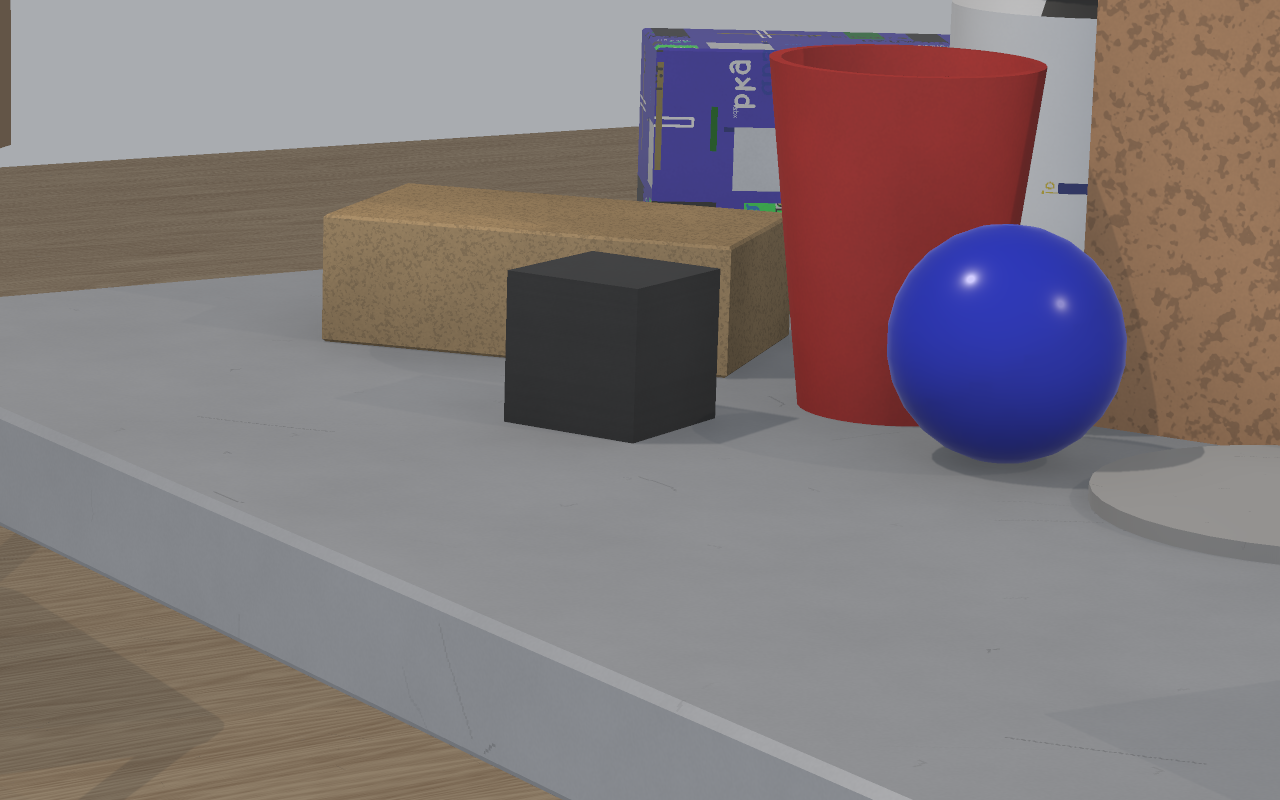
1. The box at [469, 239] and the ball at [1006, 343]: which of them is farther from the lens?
the box
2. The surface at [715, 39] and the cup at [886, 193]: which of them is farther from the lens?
the surface at [715, 39]
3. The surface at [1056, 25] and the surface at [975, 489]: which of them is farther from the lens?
the surface at [1056, 25]
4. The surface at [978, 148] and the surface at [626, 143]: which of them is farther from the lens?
the surface at [626, 143]
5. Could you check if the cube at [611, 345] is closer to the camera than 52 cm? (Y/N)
N
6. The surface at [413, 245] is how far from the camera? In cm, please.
100.8 cm
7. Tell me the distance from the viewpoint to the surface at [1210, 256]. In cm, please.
92.1 cm
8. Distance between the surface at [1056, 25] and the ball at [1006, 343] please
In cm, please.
17.9 cm
